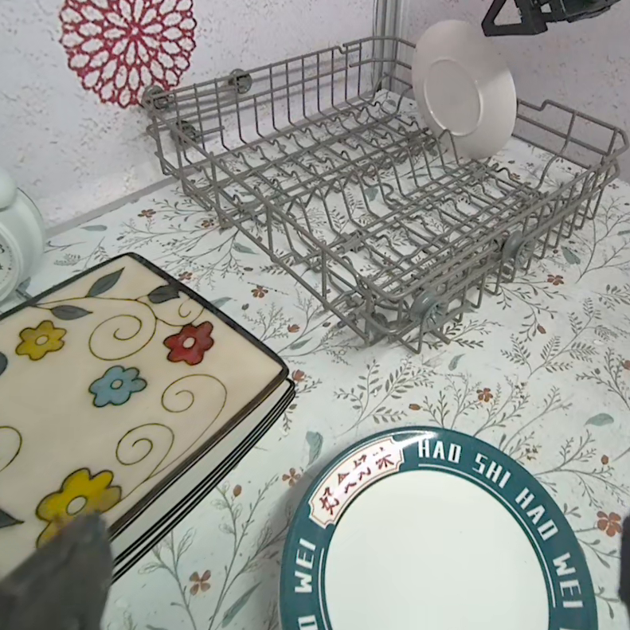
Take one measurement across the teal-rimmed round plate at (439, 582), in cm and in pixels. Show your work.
Actual size ≈ 18.6 cm
Edge pixels: (280, 573), (590, 573)
Size in pixels = 590 - 280 = 310 px
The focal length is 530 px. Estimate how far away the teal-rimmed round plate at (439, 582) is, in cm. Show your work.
Distance = focal length · actual size / size in pixels = 530 · 18.6 / 310 = 31.8 cm
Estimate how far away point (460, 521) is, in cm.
35.8
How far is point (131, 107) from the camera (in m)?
0.667
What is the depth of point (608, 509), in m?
0.386
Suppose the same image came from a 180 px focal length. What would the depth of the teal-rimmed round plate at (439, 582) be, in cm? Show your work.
Distance = focal length · actual size / size in pixels = 180 · 18.6 / 310 = 10.8 cm
